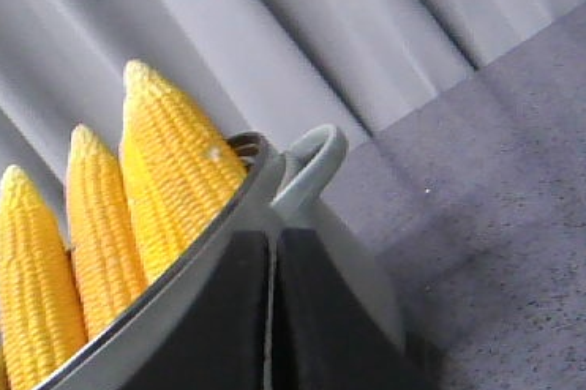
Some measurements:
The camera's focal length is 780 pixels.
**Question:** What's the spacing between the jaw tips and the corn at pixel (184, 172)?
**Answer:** 0.30 meters

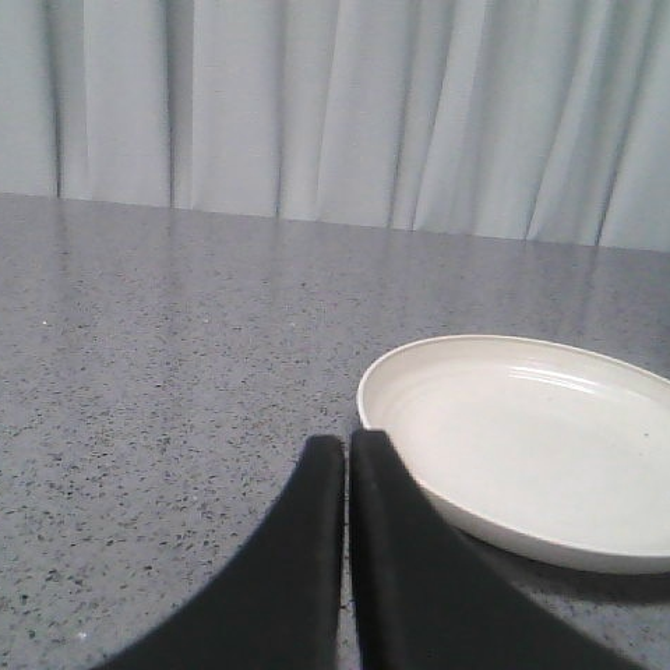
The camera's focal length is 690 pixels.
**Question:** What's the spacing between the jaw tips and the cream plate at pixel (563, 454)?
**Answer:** 0.26 meters

